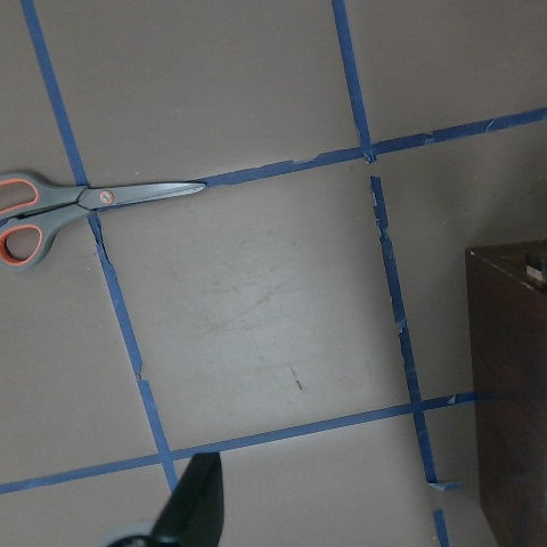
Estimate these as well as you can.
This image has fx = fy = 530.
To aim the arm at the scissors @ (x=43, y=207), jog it 264 millimetres to the left and 84 millimetres up.
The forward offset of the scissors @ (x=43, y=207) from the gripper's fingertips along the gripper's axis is 298 millimetres.
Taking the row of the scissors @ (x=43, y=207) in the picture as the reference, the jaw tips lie below it.
